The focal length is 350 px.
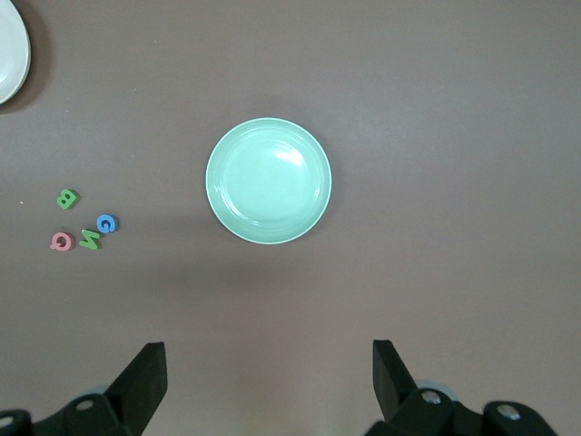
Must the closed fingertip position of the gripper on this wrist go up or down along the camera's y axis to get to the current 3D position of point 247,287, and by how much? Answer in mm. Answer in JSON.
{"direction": "down", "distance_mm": 57}

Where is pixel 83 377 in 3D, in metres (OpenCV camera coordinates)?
(-0.384, 0.290, 0.638)

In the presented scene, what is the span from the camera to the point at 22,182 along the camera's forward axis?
586mm

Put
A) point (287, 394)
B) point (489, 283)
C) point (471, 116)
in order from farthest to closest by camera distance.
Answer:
point (287, 394), point (489, 283), point (471, 116)

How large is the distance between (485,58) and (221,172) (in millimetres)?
450

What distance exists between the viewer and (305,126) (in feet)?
1.848

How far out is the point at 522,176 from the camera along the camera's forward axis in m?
0.565

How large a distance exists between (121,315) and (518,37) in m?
0.795

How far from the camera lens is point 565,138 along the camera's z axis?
555 millimetres

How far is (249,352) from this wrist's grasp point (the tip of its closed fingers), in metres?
0.495

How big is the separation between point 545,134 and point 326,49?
1.225 ft

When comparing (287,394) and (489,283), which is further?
(287,394)

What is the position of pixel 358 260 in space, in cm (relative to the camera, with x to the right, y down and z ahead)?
(11.0, 6.9, 59.2)

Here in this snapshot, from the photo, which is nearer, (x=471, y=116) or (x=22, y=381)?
(x=471, y=116)

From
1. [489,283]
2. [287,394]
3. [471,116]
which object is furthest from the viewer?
[287,394]

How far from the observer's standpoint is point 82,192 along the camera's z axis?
0.586 m

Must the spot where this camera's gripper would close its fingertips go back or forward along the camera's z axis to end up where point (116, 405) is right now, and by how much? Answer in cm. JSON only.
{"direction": "back", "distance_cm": 5.2}

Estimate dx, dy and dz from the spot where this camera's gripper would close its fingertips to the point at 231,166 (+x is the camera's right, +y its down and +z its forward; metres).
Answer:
(-0.088, -0.145, 0.407)

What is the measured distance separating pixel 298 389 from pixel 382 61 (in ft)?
1.883

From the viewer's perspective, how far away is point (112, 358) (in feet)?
2.067

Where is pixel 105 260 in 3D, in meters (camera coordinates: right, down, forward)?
(-0.322, 0.070, 0.603)

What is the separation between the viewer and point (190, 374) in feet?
2.071

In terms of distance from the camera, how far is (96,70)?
0.558 meters

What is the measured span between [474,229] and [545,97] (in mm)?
231

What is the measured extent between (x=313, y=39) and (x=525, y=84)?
13.31 inches

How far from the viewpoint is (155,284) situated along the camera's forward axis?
0.607 metres

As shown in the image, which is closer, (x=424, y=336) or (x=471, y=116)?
(x=471, y=116)
